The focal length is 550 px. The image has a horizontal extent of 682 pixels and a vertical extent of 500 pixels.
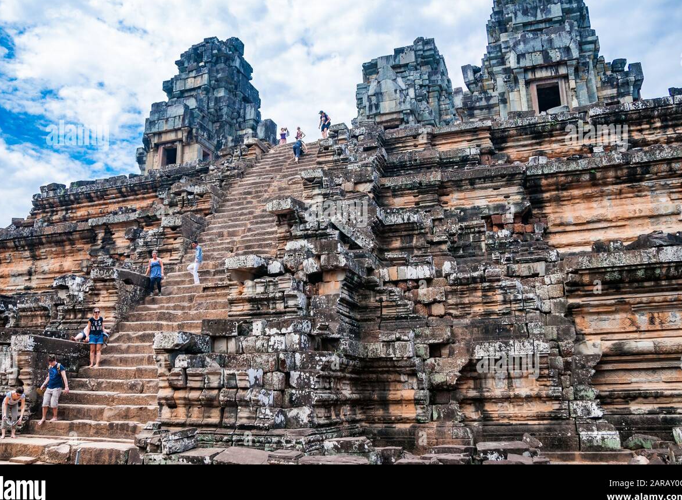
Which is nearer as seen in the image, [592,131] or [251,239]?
[251,239]

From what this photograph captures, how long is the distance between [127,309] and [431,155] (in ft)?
22.4

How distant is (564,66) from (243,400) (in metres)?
16.9

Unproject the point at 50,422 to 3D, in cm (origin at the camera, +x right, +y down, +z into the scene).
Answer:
(-385, 228, 737)

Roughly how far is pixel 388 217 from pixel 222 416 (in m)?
4.37

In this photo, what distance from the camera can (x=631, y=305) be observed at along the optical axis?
759cm

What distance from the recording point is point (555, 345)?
23.5 ft

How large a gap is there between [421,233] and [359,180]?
224cm

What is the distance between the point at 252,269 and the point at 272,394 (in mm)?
1992

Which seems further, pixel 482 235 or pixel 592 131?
pixel 592 131

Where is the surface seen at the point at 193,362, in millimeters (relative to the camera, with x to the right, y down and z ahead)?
(-1686, 1276, 6320)

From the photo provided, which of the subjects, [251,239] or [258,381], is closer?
[258,381]

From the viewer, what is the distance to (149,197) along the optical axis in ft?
61.0

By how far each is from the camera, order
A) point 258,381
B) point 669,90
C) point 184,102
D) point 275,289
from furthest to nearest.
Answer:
point 184,102, point 669,90, point 275,289, point 258,381

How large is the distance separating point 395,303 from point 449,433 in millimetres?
1876

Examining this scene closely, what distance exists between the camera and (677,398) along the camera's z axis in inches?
282

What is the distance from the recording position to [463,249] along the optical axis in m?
9.15

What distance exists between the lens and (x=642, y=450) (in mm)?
6429

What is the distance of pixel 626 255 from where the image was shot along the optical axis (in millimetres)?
7444

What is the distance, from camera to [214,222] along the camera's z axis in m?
12.5

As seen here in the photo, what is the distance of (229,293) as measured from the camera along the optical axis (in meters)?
7.71

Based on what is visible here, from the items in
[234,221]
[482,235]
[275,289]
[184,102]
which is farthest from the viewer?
[184,102]

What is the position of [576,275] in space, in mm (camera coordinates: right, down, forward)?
(3235, 346, 7635)
